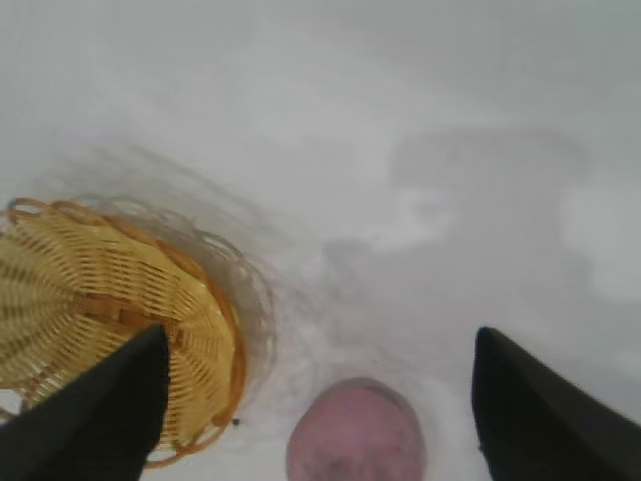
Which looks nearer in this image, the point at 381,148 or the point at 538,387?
the point at 538,387

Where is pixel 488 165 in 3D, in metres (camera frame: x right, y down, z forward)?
(0.076, -0.030, 0.239)

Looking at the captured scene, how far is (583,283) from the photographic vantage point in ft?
0.750

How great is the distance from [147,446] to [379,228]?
6.57 inches

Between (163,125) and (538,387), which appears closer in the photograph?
(538,387)

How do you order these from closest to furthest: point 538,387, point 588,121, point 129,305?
1. point 538,387
2. point 588,121
3. point 129,305

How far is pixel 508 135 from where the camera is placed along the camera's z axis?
0.237 meters

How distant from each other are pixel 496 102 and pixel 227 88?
136 mm

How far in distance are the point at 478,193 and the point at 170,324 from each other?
17.1 cm

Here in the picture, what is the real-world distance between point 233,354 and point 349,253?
7.4 centimetres

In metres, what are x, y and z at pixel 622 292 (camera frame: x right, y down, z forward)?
(0.129, 0.027, 0.224)

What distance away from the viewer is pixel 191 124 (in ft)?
0.919

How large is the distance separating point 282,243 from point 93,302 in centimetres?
11.5

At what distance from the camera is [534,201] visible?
234mm

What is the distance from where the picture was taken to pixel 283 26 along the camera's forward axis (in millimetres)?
266

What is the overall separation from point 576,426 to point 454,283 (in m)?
0.165

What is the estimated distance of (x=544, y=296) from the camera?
233 mm

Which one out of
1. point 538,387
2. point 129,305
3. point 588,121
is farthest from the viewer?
point 129,305

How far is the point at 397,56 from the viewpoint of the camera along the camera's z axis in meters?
0.250

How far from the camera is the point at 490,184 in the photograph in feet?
0.784

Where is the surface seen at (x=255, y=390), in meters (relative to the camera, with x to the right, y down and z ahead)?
(-0.036, 0.085, 0.272)

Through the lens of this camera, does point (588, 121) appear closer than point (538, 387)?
No

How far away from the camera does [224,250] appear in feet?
0.905
